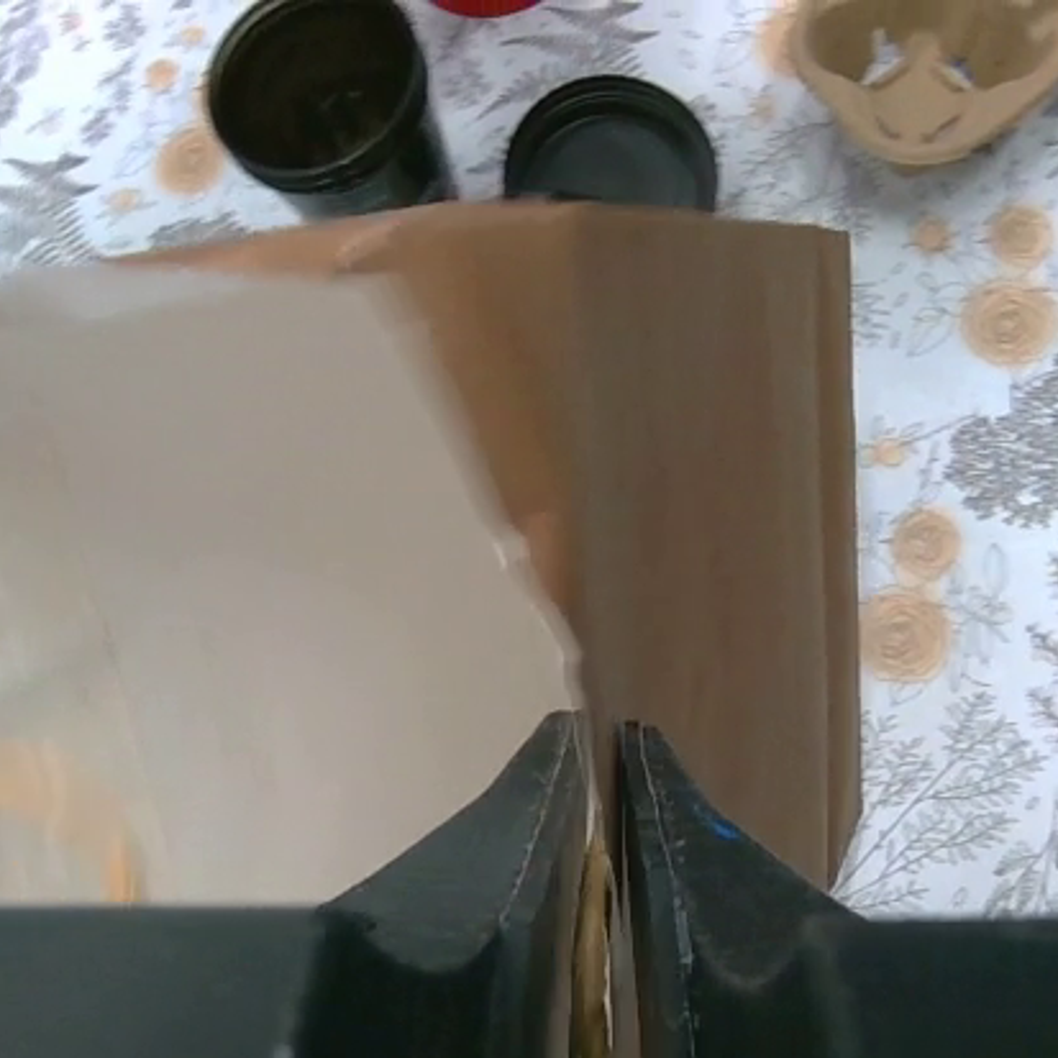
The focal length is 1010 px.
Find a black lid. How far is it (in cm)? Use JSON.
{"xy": [608, 139], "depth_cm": 43.8}
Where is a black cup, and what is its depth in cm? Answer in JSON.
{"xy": [316, 83], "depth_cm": 43.3}
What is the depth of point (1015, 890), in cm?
39.2
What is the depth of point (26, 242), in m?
0.522
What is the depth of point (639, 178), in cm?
43.6
